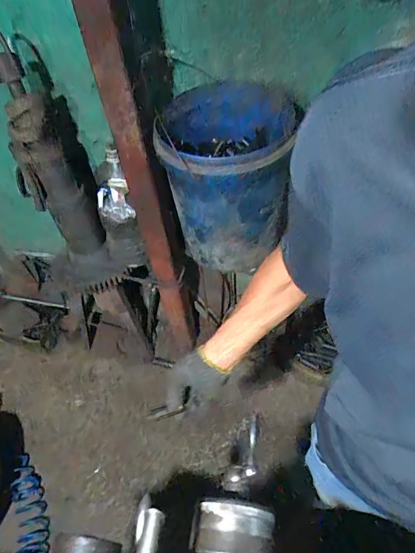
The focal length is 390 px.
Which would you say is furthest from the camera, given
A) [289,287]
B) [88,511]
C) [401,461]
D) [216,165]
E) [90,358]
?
[90,358]

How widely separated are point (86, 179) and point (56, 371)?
0.845 meters

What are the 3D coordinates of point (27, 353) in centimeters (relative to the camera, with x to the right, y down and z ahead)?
(-72.5, 31.1, 159.0)

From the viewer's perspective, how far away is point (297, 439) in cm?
139.3

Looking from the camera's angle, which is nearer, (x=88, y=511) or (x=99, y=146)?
(x=99, y=146)

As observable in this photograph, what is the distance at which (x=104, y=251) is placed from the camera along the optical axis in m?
1.204

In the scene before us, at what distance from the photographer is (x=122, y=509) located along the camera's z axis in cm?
126.0

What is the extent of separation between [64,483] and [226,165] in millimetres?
1166

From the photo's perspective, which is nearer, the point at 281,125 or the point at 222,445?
the point at 281,125

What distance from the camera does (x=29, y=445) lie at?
4.454 ft

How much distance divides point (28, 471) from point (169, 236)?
3.025 feet

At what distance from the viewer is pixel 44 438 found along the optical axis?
1.377 metres

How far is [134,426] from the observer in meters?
1.387

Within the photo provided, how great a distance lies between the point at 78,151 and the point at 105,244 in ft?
0.904

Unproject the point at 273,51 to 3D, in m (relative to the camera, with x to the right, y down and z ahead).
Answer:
(0.152, -0.516, 0.918)

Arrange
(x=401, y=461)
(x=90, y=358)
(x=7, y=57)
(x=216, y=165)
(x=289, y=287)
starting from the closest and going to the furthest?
(x=401, y=461)
(x=289, y=287)
(x=216, y=165)
(x=7, y=57)
(x=90, y=358)

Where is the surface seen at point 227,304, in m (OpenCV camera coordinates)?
(0.079, 0.108, 1.510)

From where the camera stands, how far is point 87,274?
4.011ft

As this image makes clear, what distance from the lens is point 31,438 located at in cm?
137.4

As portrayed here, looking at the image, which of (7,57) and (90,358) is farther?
(90,358)

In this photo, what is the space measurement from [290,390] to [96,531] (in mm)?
786

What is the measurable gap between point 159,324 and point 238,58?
3.564 ft

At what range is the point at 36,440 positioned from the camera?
137.2cm
